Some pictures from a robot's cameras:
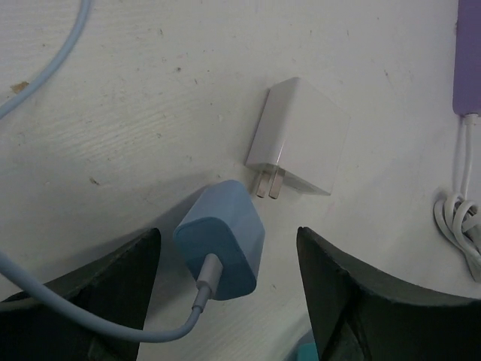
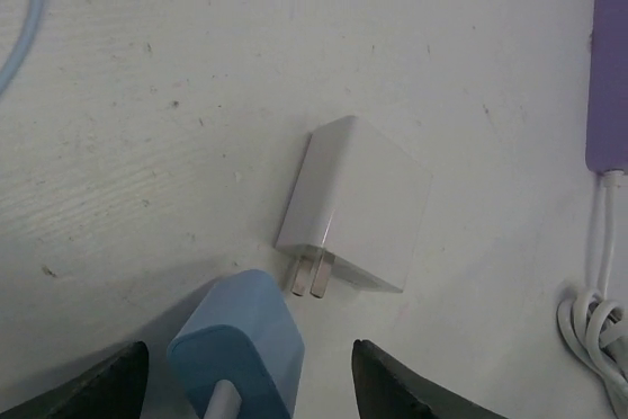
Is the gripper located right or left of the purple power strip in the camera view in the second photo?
Left
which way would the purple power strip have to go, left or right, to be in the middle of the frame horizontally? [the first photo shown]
Left
